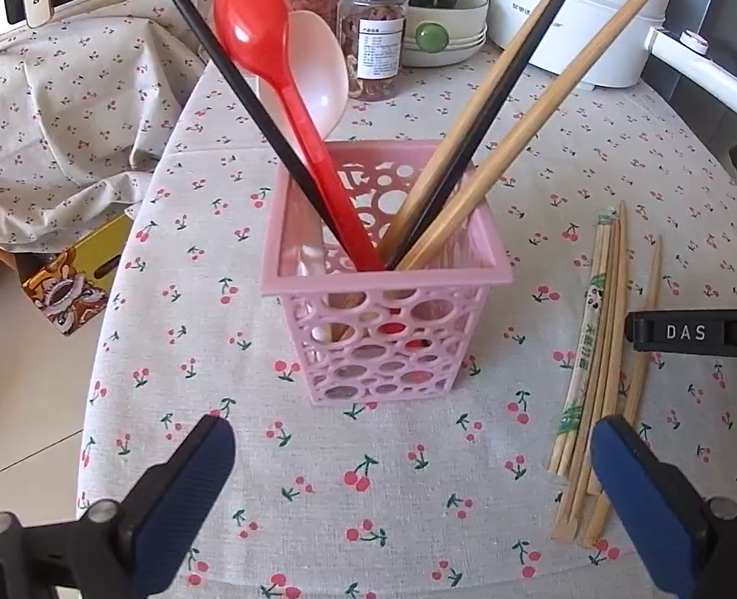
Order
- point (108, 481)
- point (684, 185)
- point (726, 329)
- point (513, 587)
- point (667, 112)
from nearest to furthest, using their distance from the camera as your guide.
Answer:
point (726, 329) < point (513, 587) < point (108, 481) < point (684, 185) < point (667, 112)

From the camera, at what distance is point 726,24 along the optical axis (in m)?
0.389

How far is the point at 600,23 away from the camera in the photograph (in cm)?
32.9

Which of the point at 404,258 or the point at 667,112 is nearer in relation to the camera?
the point at 404,258

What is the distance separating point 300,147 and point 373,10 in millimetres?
236

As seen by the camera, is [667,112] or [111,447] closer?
[111,447]

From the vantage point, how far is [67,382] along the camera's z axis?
0.527 m

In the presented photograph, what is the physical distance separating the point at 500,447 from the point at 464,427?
0.021m

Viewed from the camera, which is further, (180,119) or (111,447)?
(180,119)

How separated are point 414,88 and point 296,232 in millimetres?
298

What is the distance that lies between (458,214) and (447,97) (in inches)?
11.35

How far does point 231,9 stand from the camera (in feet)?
0.382

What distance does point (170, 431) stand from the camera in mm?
193

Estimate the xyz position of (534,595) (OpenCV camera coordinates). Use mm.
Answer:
(71, 133, 146)

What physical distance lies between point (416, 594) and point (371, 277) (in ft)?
0.449

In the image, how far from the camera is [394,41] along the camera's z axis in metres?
0.317

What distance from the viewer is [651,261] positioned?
10.30 inches

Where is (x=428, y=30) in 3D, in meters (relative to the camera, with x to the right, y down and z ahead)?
(0.048, -0.240, 0.322)

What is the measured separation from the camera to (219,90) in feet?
1.237

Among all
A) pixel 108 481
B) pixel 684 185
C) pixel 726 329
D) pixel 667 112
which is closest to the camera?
pixel 726 329

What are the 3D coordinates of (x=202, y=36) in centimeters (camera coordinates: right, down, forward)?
(-6.0, -9.0, 11.9)

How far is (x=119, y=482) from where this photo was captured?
17.3cm

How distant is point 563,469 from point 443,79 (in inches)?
14.98
